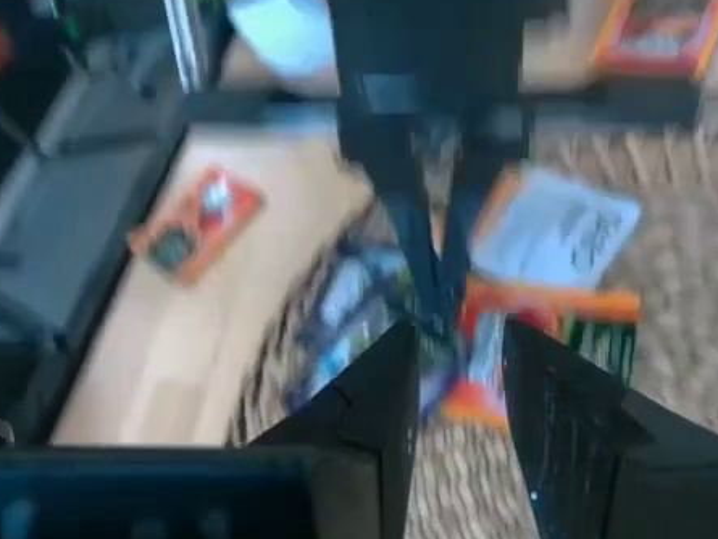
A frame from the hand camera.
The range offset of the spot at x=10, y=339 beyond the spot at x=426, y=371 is 10 centimeters.
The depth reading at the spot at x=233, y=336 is 29 centimeters.
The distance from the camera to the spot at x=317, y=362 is 25 centimeters.
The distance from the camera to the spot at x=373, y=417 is 7 centimeters.
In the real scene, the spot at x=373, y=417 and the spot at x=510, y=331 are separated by 4 centimeters, point to point.
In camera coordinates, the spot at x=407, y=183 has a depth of 20 centimeters.
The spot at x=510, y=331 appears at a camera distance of 10 centimeters.
